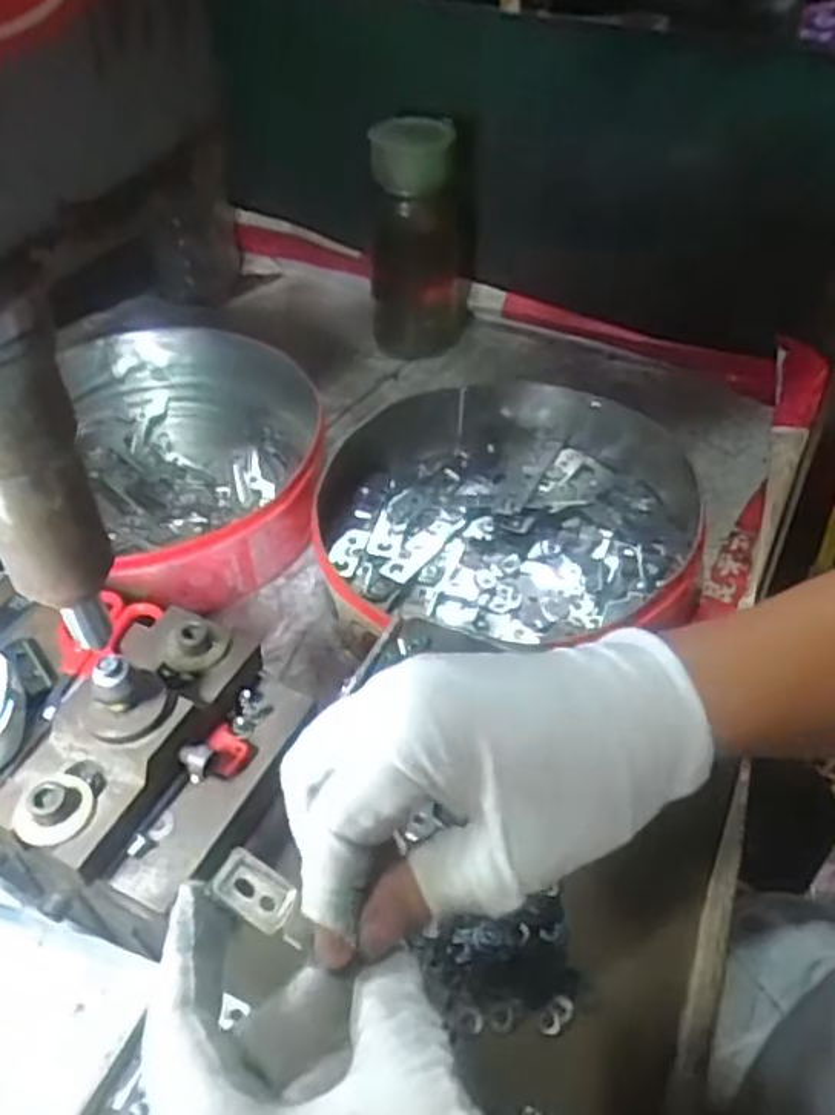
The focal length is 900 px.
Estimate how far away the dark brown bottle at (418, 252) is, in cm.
74.8
